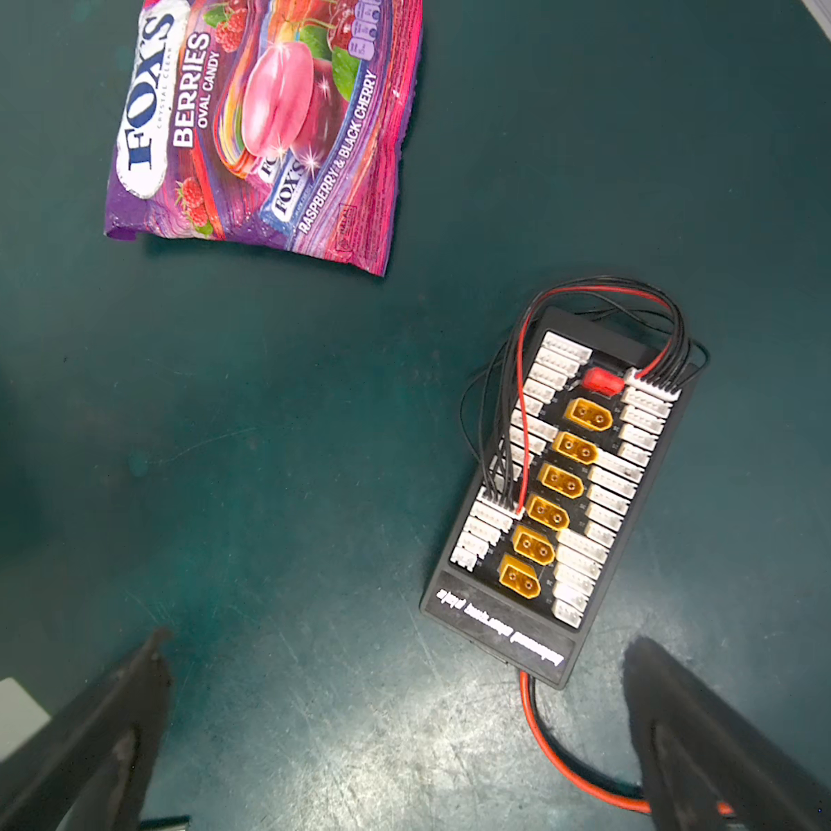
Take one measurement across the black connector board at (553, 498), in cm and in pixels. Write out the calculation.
Actual size: about 13.6 cm
Edges: (488, 651), (623, 336)
Size in pixels = sqrt((623 - 488)^2 + (651 - 336)^2) = 343 px
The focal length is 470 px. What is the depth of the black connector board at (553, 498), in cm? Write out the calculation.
Distance = focal length * actual size / size in pixels = 470 * 13.6 / 343 = 18.6 cm
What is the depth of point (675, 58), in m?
0.219
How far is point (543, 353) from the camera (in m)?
0.201
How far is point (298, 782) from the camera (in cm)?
22.6
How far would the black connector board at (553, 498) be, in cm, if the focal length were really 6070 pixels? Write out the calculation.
Distance = focal length * actual size / size in pixels = 6070 * 13.6 / 343 = 240.7 cm
